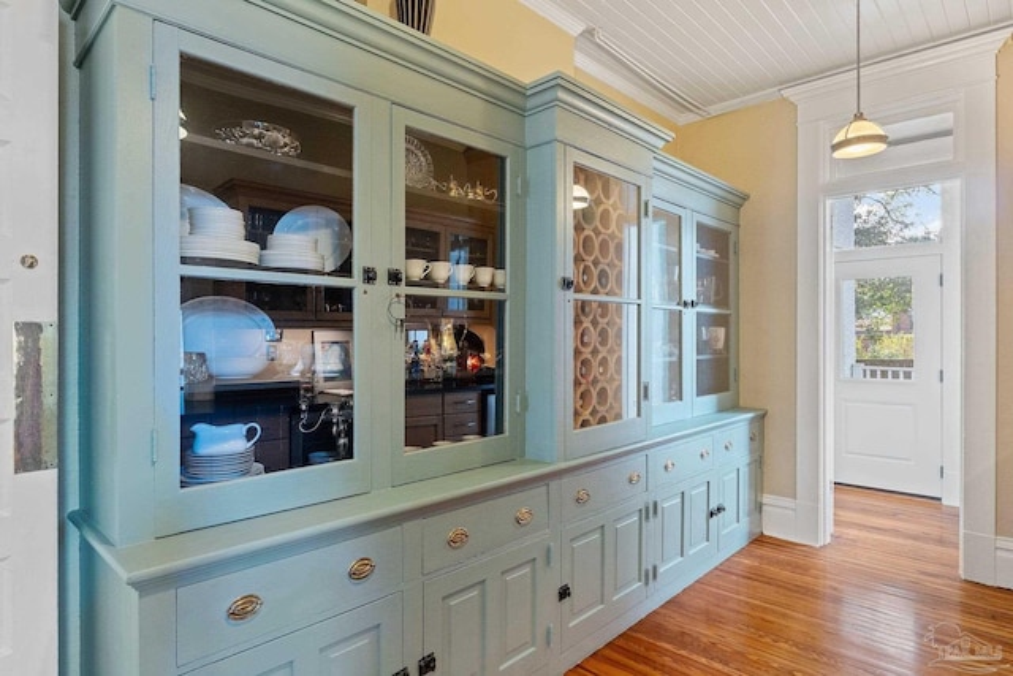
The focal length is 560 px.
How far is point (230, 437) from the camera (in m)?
1.498
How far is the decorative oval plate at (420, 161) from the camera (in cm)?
193.5
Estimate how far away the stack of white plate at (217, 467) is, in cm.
147.2
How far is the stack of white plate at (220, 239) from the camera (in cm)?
148.8
